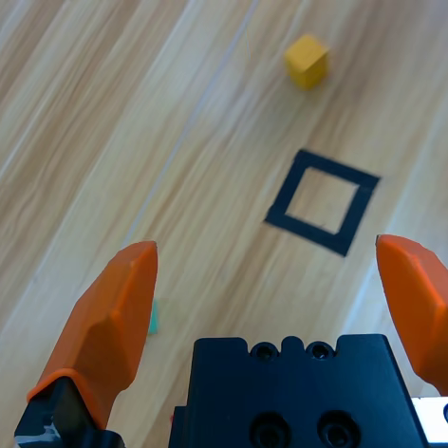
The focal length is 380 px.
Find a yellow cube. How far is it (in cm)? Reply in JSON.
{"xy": [306, 61], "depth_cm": 43.5}
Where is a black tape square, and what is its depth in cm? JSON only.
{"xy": [286, 187], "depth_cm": 44.7}
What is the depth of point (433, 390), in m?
0.352
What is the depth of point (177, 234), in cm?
46.5
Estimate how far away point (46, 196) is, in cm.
52.8
